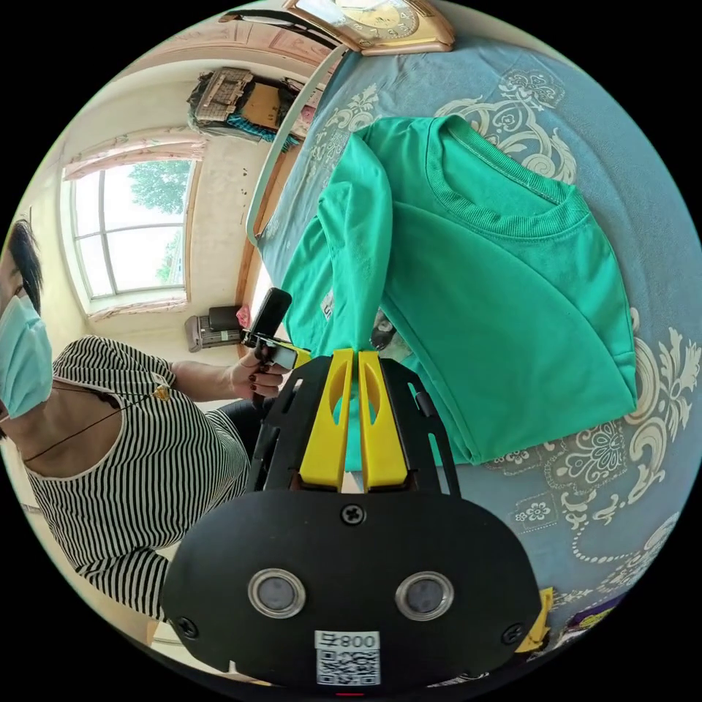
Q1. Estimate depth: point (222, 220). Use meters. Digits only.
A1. 2.268

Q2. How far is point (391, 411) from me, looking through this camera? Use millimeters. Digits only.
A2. 82

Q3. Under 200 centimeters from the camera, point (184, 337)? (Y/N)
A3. N

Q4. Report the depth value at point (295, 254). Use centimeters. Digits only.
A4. 53.9

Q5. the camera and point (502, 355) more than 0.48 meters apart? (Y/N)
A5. N

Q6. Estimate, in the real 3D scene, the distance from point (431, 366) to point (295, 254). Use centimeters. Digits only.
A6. 48.6

